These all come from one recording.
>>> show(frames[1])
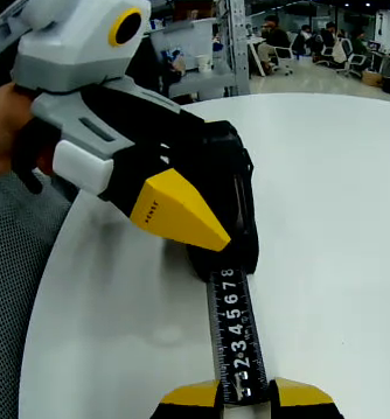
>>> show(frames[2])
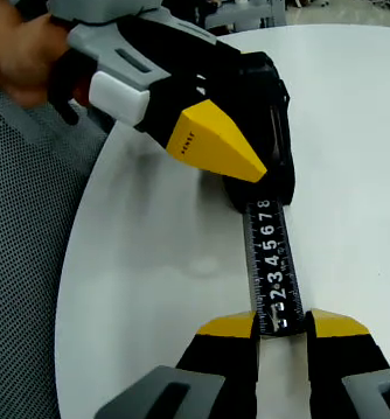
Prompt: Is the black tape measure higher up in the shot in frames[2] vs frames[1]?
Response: yes

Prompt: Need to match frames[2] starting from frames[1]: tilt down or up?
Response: down

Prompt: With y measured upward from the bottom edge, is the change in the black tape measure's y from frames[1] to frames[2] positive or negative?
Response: positive

